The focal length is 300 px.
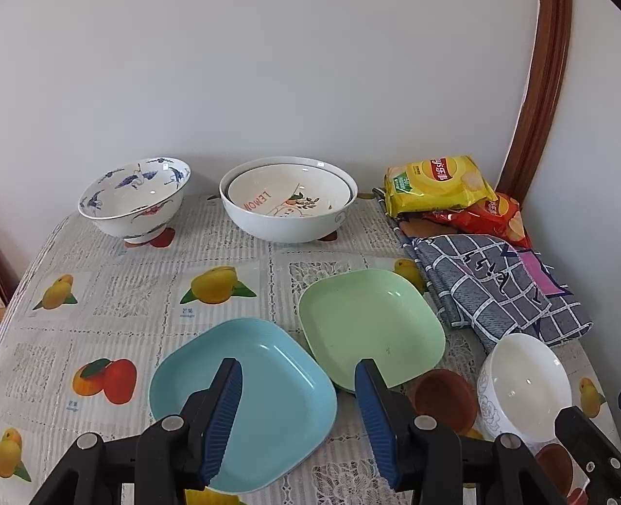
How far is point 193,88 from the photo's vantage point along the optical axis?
0.406m

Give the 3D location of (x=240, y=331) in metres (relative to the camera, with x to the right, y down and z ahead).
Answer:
(-0.066, 0.073, 0.269)

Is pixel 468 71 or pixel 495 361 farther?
pixel 468 71

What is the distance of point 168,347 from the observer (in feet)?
0.910

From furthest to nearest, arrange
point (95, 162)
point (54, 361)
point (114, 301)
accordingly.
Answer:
point (95, 162)
point (114, 301)
point (54, 361)

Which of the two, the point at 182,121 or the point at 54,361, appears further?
the point at 182,121

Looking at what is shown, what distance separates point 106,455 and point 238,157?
503 mm

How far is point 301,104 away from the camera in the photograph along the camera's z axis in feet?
1.516

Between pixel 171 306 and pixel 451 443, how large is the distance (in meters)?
0.323

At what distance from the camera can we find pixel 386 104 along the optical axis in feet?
1.579

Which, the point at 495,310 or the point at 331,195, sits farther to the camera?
the point at 331,195

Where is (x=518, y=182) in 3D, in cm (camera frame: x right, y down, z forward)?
(49.0, -18.1, 57.2)

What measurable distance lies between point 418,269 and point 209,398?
1.189 ft

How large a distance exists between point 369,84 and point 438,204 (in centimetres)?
23.6

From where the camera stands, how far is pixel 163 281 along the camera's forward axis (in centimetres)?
34.6

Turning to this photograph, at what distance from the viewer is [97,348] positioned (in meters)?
0.260

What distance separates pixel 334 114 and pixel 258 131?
0.133 metres

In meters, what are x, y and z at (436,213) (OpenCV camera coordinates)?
(0.214, -0.071, 0.478)

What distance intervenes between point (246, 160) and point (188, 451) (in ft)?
1.642

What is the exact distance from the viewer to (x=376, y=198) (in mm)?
549

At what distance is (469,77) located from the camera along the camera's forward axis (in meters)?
0.452

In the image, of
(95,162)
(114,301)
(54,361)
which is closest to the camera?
(54,361)

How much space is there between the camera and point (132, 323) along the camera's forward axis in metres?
0.292
